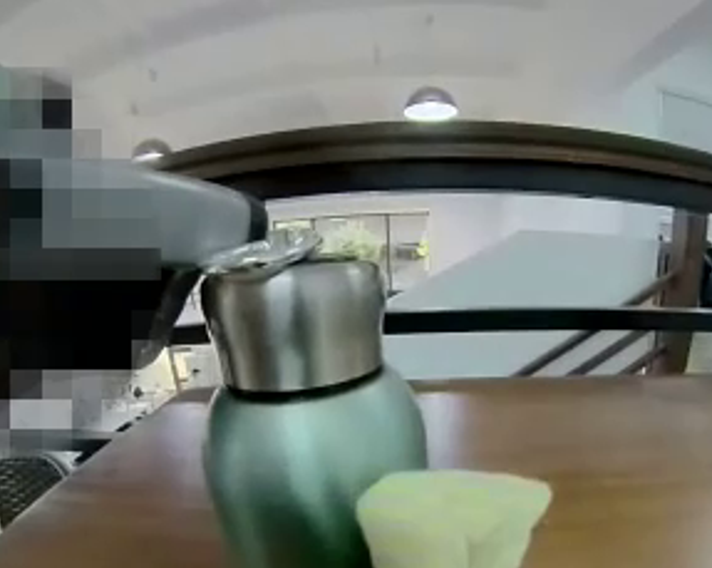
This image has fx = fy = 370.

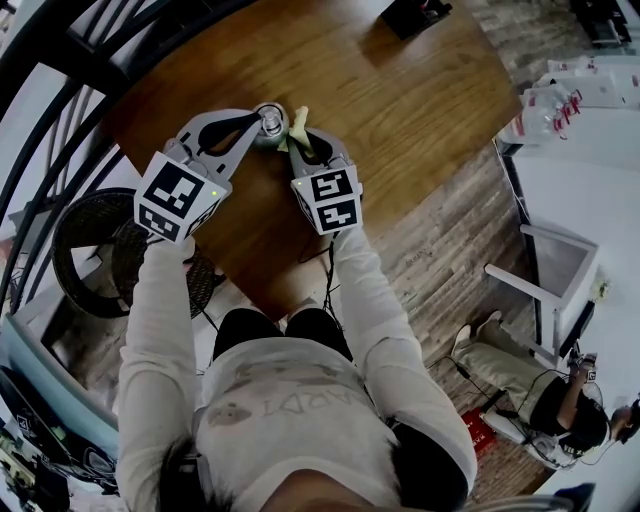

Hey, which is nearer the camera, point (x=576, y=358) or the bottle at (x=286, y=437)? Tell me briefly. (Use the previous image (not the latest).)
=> The bottle at (x=286, y=437) is closest.
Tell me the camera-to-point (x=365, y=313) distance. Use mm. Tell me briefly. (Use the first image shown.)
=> 108 mm.
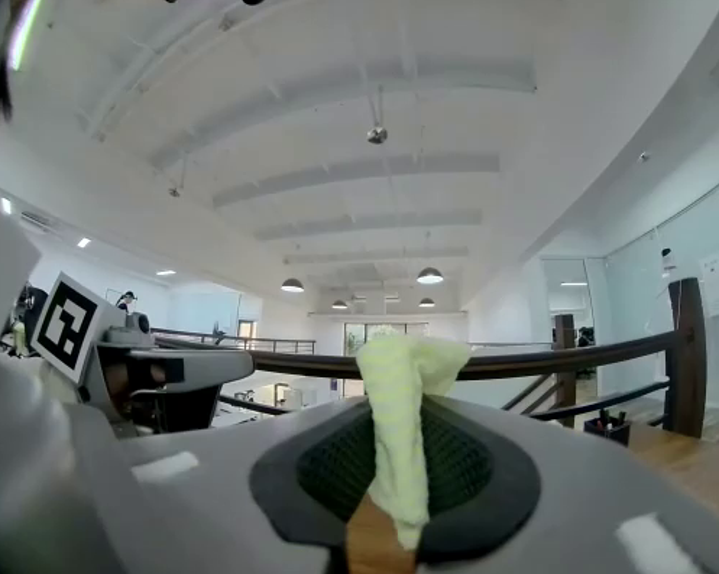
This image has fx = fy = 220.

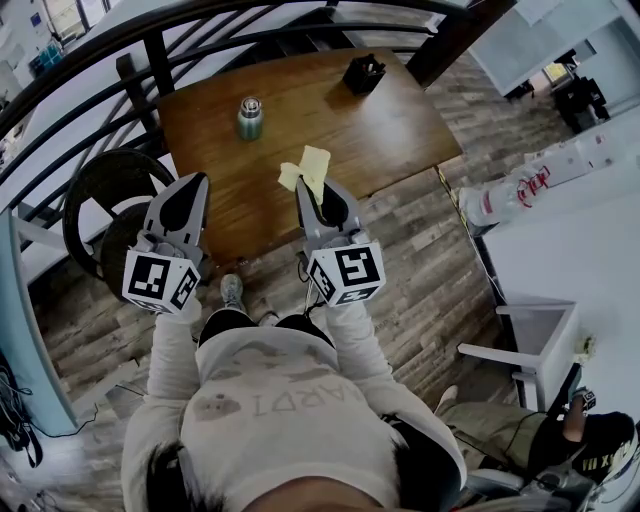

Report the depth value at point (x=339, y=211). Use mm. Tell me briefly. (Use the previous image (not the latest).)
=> Estimated at 4844 mm.
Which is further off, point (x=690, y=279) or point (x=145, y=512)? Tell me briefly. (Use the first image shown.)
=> My answer is point (x=690, y=279).
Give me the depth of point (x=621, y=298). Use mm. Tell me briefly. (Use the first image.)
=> It's roughly 1961 mm from the lens.
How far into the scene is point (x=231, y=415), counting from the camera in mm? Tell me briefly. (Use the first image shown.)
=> Point (x=231, y=415) sits about 108 mm away.
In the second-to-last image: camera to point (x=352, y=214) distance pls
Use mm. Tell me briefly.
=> Maybe 4921 mm.
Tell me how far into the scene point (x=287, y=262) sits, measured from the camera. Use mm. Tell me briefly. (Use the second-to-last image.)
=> Its depth is about 7241 mm.
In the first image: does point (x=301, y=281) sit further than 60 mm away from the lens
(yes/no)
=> Yes.
